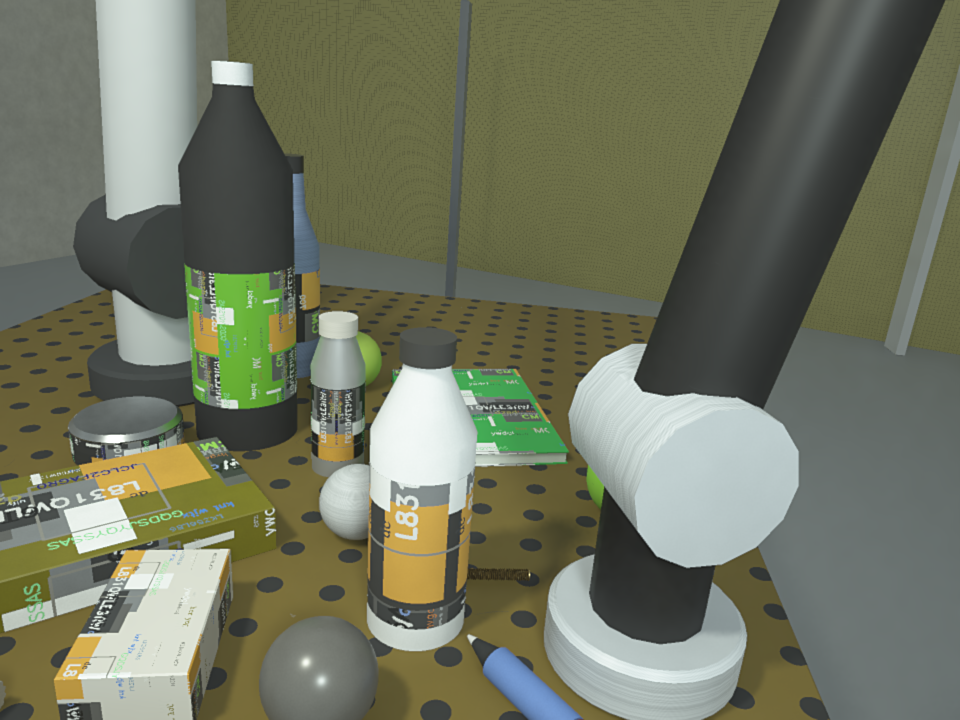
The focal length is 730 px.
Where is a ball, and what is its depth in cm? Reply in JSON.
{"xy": [319, 672], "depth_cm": 33.1}
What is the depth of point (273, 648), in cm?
34.7
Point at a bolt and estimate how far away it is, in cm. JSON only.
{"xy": [498, 574], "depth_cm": 47.6}
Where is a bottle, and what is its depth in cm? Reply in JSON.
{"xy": [239, 269], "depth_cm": 57.4}
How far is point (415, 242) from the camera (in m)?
4.361
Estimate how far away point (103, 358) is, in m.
0.713
